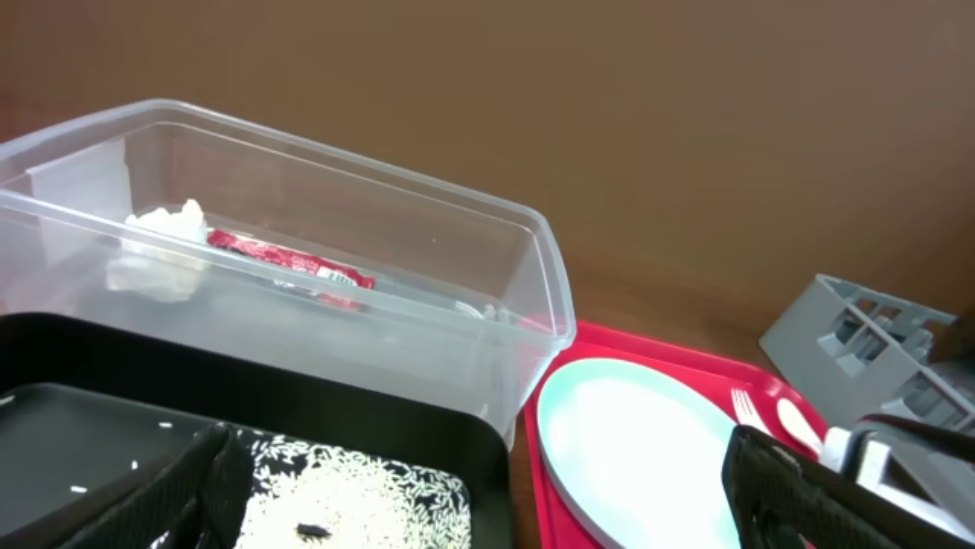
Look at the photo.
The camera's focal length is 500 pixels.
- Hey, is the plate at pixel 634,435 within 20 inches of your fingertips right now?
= Yep
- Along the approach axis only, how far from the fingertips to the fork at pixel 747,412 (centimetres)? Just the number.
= 26.7
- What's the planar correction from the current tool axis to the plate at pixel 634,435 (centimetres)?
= right: 10.8 / down: 19.6
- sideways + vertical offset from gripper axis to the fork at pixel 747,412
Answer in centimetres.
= right: 22.8 / down: 22.7
